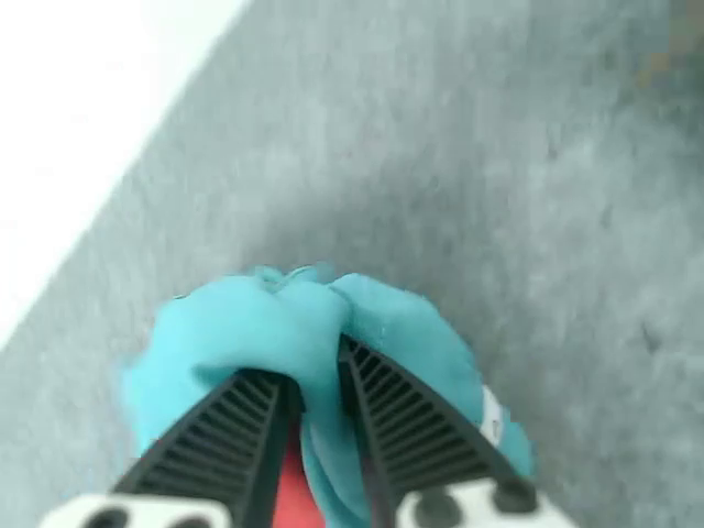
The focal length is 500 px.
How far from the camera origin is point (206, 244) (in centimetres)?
32.6

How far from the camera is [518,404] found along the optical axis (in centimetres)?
23.6

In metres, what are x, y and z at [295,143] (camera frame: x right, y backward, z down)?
(-0.036, -0.320, -0.079)

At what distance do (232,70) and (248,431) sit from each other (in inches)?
12.47

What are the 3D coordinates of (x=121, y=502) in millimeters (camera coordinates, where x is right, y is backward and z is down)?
(-33, -73, 35)

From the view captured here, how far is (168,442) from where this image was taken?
0.089m

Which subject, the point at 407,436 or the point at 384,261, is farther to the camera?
the point at 384,261

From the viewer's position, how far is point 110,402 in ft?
1.059

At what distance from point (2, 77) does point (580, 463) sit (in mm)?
370

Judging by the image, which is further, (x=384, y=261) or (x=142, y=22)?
(x=142, y=22)

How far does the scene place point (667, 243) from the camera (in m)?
0.230

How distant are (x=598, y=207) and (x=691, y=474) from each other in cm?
12.4

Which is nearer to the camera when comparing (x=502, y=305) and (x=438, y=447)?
(x=438, y=447)

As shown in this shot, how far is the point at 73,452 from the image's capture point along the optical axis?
324 mm

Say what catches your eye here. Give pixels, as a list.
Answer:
- teal shirt (237, 331)

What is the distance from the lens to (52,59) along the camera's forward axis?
0.995 ft

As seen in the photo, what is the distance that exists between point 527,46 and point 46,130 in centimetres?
30.0

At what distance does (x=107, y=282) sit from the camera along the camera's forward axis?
349 mm
